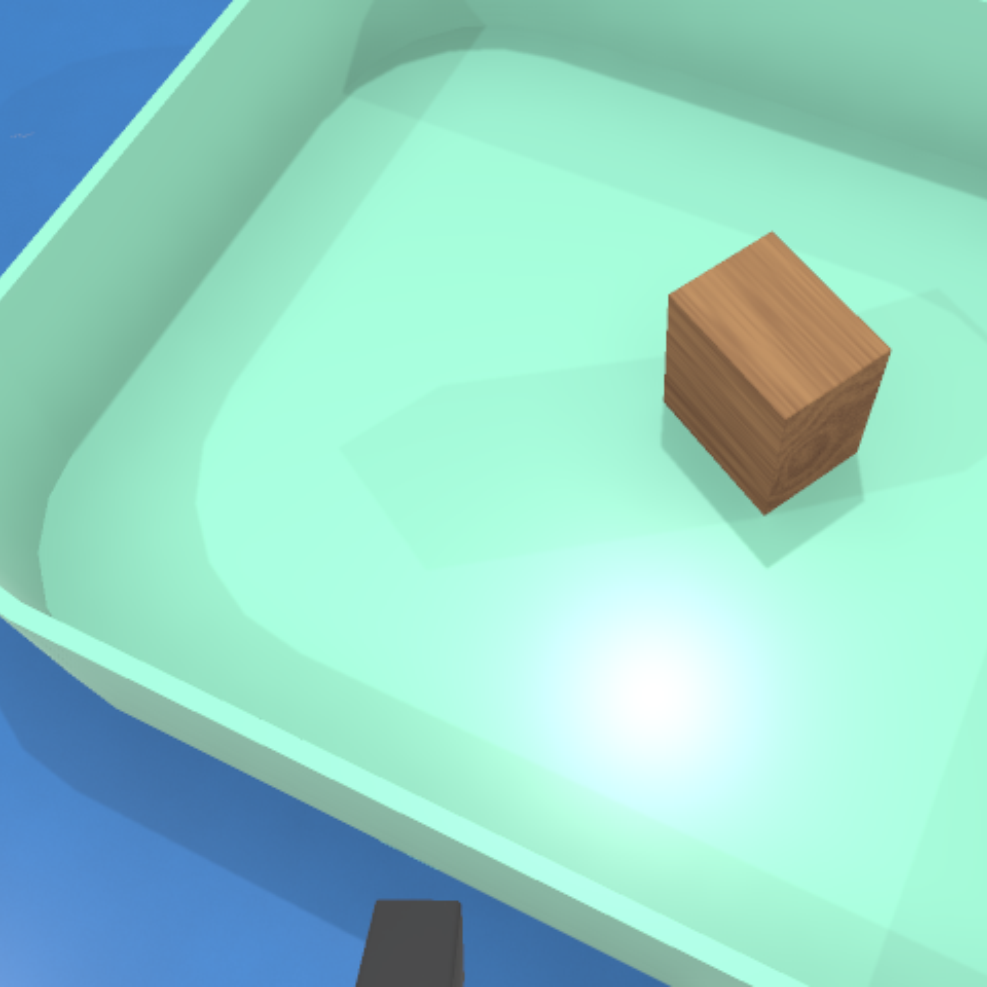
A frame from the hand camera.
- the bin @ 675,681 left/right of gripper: left
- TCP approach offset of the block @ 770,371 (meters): 0.165
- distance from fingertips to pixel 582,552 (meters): 0.189
